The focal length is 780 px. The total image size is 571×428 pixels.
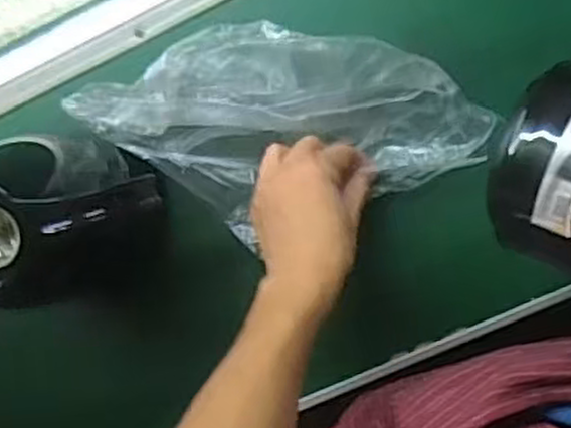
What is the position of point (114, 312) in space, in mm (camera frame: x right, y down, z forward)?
(-145, 85, 673)

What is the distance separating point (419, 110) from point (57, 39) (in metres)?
0.31

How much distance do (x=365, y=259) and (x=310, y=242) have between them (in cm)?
13.8

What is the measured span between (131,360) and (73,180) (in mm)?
178

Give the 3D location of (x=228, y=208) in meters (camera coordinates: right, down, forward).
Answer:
(-0.046, -0.004, 0.652)

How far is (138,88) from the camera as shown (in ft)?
2.02

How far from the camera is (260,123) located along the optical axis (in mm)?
625

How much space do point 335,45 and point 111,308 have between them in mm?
288

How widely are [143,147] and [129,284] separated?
126 millimetres

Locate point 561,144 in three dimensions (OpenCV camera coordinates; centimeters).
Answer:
(15.5, -3.9, 43.2)

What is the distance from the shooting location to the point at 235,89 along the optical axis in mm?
617

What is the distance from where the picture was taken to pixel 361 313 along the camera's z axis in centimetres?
67.2

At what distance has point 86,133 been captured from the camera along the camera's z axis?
1.992 feet

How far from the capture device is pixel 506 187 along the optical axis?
46.6cm

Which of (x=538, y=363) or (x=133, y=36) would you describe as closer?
(x=538, y=363)

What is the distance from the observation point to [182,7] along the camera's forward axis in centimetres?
64.2

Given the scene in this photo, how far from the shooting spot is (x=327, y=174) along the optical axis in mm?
558

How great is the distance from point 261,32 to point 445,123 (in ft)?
0.52

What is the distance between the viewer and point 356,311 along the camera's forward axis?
674mm
